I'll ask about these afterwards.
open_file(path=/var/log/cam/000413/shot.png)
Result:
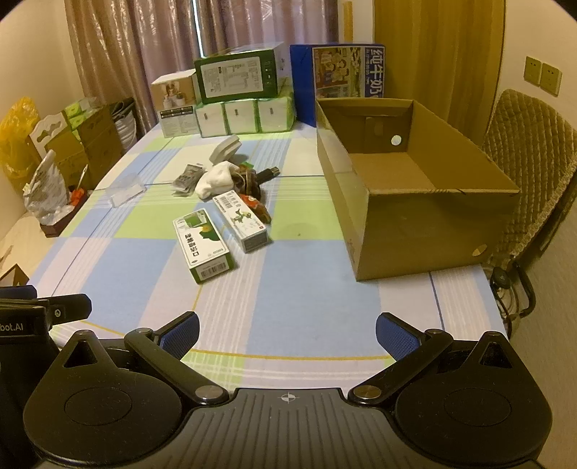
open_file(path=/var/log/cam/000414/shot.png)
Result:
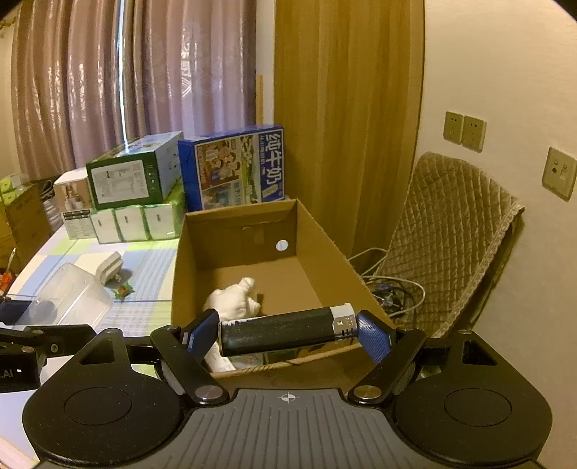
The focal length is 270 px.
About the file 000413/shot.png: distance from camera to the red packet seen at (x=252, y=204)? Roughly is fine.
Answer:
40cm
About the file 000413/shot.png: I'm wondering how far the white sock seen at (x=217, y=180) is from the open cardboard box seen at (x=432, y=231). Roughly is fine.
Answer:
35cm
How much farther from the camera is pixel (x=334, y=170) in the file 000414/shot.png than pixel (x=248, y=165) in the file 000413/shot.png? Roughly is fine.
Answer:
32cm
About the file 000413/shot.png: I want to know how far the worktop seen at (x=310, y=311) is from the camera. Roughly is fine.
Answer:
30cm
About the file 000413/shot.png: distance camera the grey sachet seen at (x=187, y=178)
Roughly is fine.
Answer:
50cm
